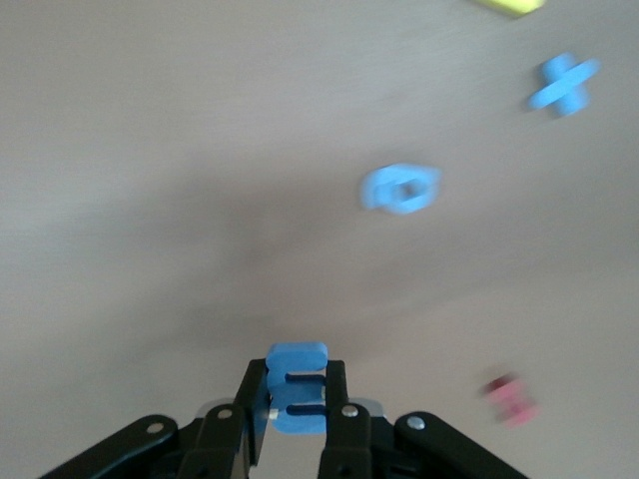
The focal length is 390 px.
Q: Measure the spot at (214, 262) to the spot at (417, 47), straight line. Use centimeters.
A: That's roughly 15.9 centimetres.
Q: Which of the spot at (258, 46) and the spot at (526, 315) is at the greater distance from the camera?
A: The spot at (526, 315) is more distant.
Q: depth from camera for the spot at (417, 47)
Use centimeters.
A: Close to 19.4 centimetres.
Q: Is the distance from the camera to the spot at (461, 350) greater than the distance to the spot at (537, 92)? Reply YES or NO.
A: YES
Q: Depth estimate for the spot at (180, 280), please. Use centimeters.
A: It's roughly 22.5 centimetres from the lens.
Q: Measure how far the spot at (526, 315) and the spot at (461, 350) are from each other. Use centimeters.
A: My estimate is 4.4 centimetres.
